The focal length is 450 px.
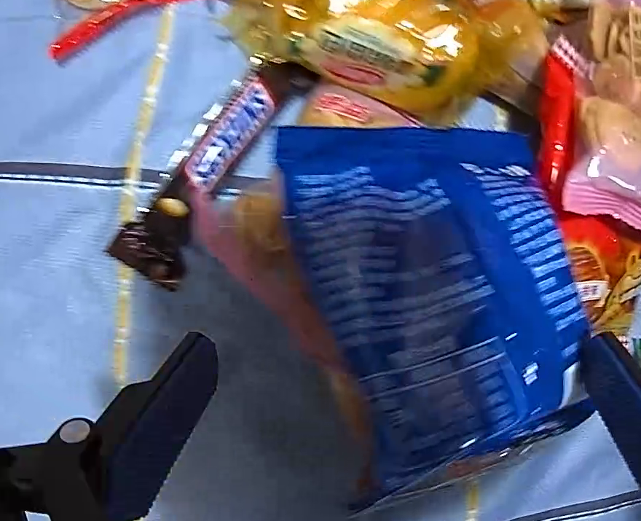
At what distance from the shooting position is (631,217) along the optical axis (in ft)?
0.400

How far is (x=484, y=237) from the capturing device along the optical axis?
0.117 m

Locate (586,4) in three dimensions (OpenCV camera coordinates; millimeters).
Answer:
(118, -116, 152)

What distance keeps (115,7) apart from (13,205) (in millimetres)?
102

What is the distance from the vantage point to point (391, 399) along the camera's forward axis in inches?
4.12

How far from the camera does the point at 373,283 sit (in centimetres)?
11.4

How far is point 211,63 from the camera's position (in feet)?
0.580

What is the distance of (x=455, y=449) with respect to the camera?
0.098 metres

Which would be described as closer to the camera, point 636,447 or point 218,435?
point 636,447

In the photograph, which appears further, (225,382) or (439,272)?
(225,382)

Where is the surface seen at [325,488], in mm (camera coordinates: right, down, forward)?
(-1, 101, 180)

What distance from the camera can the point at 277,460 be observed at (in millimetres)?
180

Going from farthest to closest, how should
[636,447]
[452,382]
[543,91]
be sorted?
[543,91], [452,382], [636,447]

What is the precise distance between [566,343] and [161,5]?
20.9 cm

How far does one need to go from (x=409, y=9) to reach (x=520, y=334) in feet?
0.339

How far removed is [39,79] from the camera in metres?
0.175

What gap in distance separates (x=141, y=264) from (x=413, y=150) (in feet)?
0.364

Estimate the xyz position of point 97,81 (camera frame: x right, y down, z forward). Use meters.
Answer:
(-0.106, -0.077, 0.176)

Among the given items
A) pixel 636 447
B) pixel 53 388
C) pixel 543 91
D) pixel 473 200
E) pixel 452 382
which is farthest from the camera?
pixel 53 388

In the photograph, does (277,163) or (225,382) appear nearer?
(277,163)

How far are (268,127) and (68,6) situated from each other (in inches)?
5.06

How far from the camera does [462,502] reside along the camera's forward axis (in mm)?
182

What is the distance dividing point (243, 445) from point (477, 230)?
132mm
